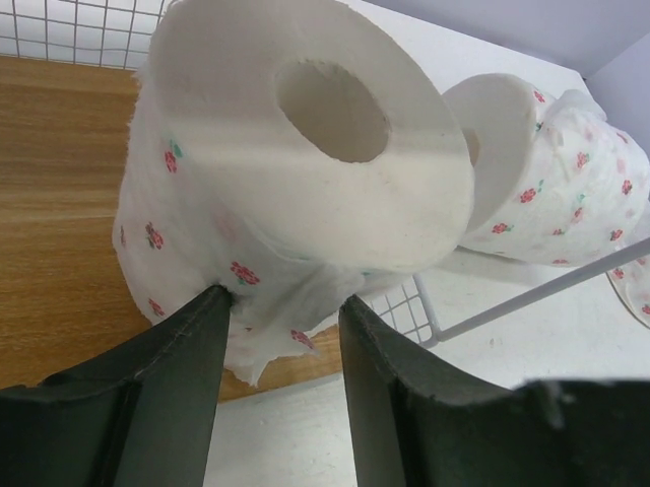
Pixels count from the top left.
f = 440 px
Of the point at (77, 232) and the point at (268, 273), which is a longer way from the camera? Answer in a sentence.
Looking at the point at (77, 232) and the point at (268, 273), the one further back is the point at (77, 232).
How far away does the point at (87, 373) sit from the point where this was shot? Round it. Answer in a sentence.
Looking through the camera, the point at (87, 373) is about 7cm away.
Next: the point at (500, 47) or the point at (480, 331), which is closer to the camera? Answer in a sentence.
In this photo, of the point at (500, 47) and the point at (480, 331), the one closer to the camera is the point at (480, 331).
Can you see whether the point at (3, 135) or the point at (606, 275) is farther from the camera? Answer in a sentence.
Between the point at (3, 135) and the point at (606, 275), the greater distance from the camera belongs to the point at (606, 275).
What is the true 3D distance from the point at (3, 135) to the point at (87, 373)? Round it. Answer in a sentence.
The distance of the point at (3, 135) from the point at (87, 373) is about 18cm.
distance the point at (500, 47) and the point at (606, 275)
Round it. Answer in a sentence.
The segment joining the point at (500, 47) and the point at (606, 275) has a length of 28cm.
